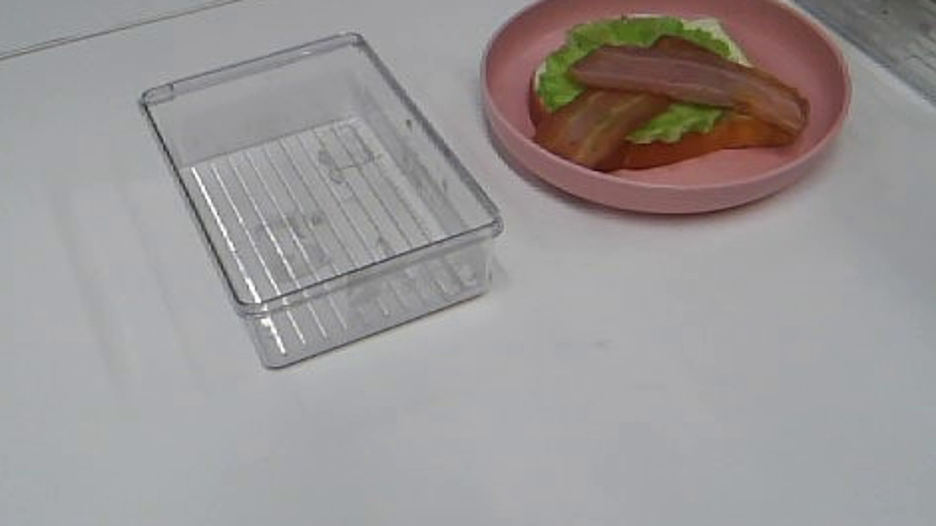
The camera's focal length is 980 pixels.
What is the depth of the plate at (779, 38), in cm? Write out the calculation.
True span: about 20.2 cm
Opposite edges: (484, 94), (849, 94)
Span in pixels = 849 - 484 = 365 px
Distance from the camera = focal length * true span / span in pixels = 980 * 20.2 / 365 = 54.2 cm
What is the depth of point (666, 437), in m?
0.434
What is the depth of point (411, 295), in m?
0.478
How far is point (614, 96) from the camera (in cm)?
54.5
